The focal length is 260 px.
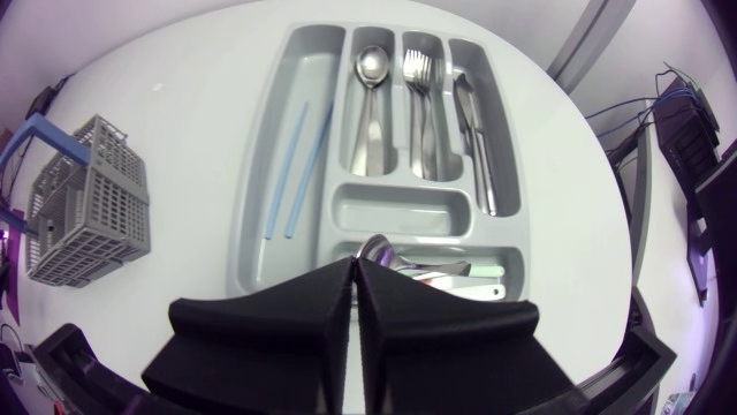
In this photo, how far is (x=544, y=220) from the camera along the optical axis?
266 millimetres

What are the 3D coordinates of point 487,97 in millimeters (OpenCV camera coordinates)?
(170, -127, 296)

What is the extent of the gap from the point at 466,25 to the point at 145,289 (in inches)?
27.03

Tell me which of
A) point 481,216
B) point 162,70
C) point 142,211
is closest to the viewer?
point 481,216

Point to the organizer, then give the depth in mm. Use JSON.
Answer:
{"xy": [259, 219], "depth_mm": 256}

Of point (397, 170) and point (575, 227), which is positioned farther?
point (575, 227)

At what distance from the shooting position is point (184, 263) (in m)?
0.242

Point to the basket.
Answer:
(85, 197)

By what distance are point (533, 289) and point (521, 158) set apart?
0.150 m

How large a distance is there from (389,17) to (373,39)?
14.7 centimetres

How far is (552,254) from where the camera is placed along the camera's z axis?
250 mm

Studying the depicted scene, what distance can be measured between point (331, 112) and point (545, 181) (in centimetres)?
29.9

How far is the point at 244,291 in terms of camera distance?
207mm

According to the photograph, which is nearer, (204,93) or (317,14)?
(204,93)

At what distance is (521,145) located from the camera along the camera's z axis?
30.6 centimetres

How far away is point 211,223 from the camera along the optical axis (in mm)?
260

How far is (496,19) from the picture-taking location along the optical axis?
1.584 ft

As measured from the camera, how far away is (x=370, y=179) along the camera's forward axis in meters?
0.233

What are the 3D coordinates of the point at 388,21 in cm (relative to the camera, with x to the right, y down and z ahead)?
(5.6, -31.6, 40.2)
